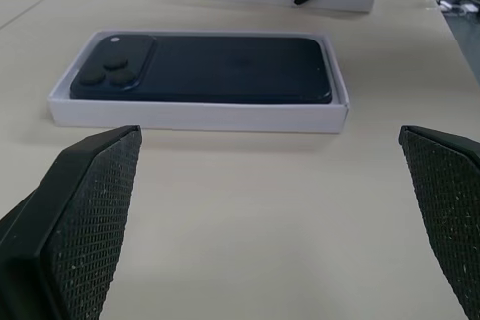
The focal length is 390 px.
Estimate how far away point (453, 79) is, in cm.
28.7
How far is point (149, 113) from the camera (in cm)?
23.3
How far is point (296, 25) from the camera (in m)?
0.361
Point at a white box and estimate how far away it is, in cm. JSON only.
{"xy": [197, 116], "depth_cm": 23.2}
